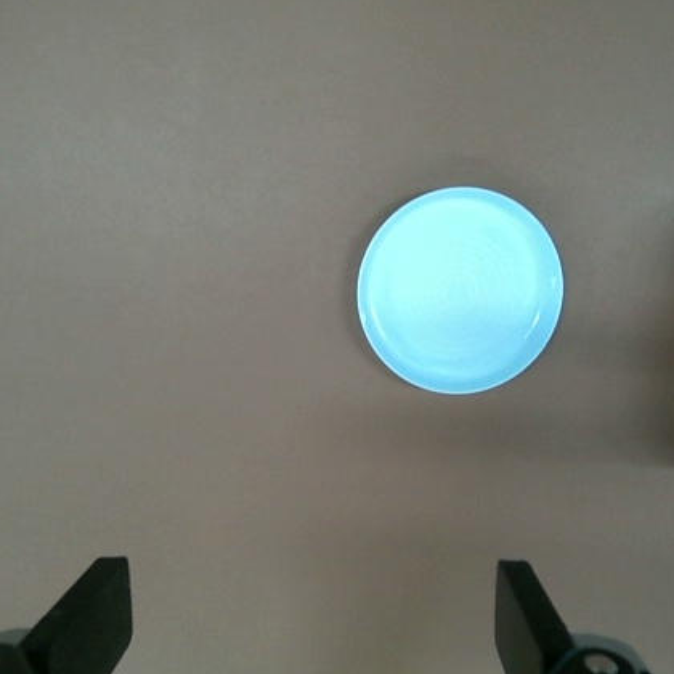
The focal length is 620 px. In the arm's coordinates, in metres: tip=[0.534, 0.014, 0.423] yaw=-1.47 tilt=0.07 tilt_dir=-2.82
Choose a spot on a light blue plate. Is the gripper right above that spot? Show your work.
Light blue plate: pixel (462, 280)
Spot straight below the gripper: (334, 357)
Offset right in the picture ≈ 0.120 m
Offset up in the picture ≈ 0.071 m
Picture right, in the arm's axes = (cos(yaw), sin(yaw)) = (cos(-1.47), sin(-1.47)) = (0.101, -0.995)
Picture up, in the arm's axes = (-sin(yaw), cos(yaw)) = (0.995, 0.101)
Move = offset right × picture right + offset up × picture up = 0.120 × (0.101, -0.995) + 0.071 × (0.995, 0.101) = (0.083, -0.112) m
Target = tip + move = (0.534, 0.014) + (0.083, -0.112) = (0.617, -0.098) m
Distance to move = √(0.083² + (-0.112)²) = 0.139 m
Lined up (within 0.02 m)? 0.139 ≥ 0.02, so no
